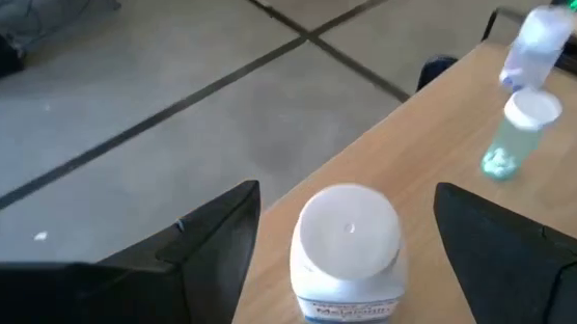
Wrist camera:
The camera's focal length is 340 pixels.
The white bottle at (546,29) is roughly 34 mm across.
